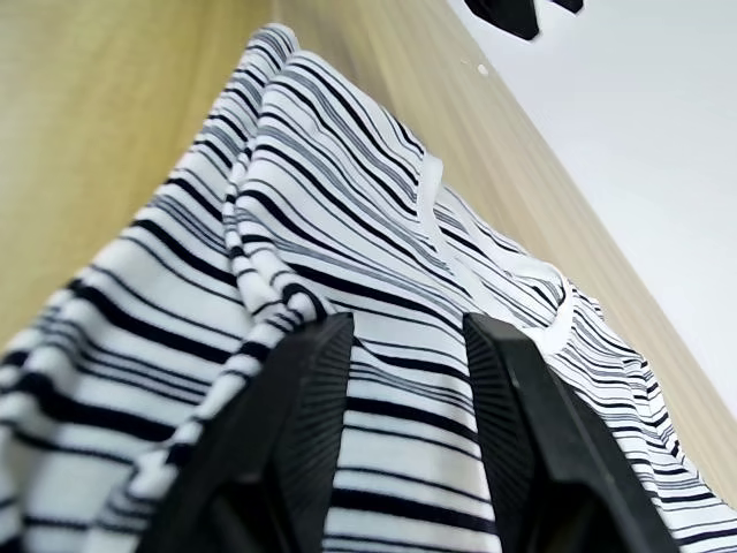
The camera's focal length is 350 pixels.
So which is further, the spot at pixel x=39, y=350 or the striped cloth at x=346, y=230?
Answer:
The striped cloth at x=346, y=230.
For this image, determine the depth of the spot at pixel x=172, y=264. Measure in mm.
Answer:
99 millimeters.
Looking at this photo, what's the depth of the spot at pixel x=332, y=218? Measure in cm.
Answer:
13.8 centimeters.
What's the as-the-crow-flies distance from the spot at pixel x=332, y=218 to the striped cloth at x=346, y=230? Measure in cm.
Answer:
0.7 centimeters.
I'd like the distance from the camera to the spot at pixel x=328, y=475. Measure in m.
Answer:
0.079 meters.
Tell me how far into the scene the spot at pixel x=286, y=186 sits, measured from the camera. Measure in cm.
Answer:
12.7 centimeters.
